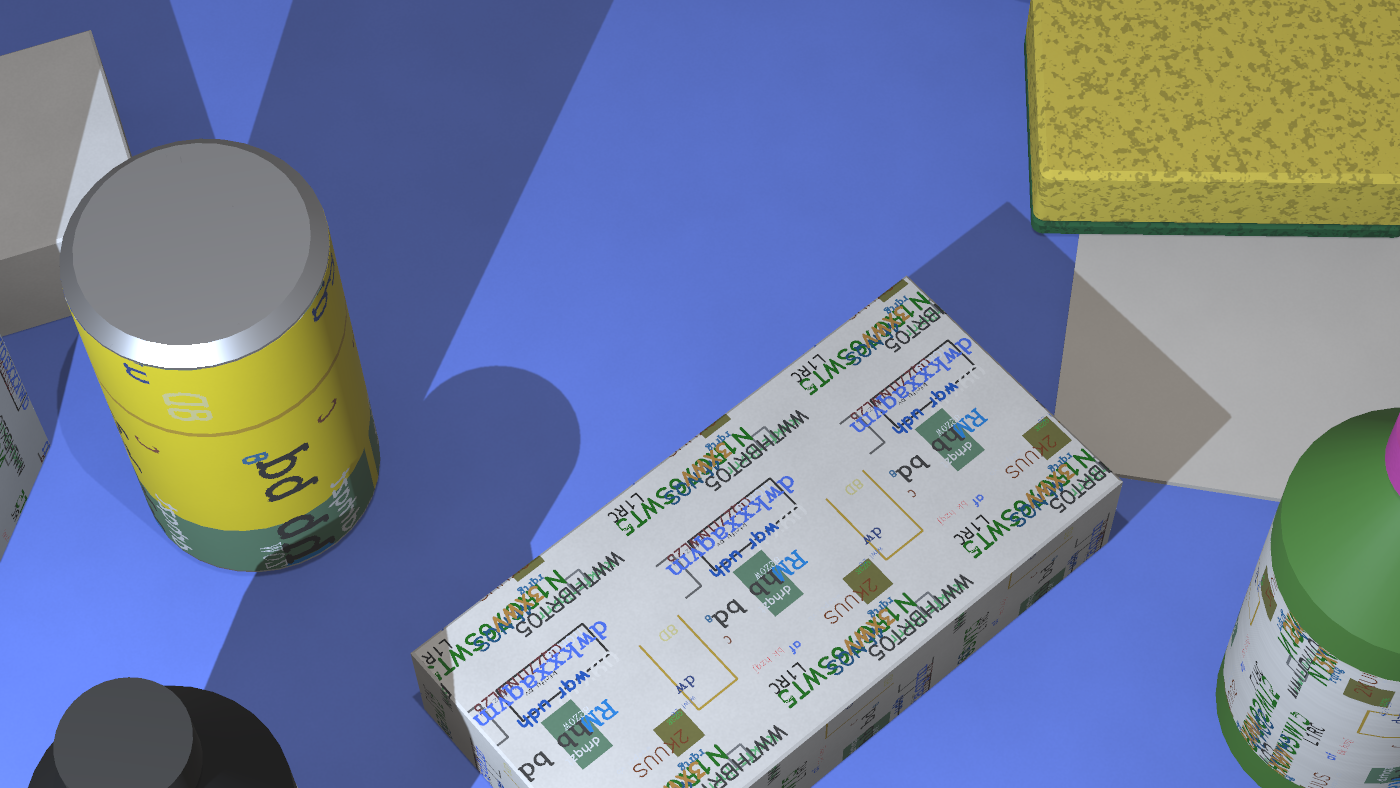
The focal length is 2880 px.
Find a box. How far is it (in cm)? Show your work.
Pixel: (779, 573)
Opposite edges: (668, 457), (877, 731)
Apparent size = sqrt((877 - 668)^2 + (731 - 457)^2) = 345 px
Actual size ≈ 9.1 cm
Distance = focal length * actual size / apparent size = 2880 * 9.1 / 345 = 76.0 cm
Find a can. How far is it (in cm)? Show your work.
Pixel: (225, 351)
Opposite edges: (101, 387), (351, 324)
Apparent size = sqrt((351 - 101)^2 + (387 - 324)^2) = 258 px
Actual size ≈ 6.4 cm
Distance = focal length * actual size / apparent size = 2880 * 6.4 / 258 = 71.4 cm
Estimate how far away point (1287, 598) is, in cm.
68.2
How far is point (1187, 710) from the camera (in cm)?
76.9
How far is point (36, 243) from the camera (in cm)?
79.8
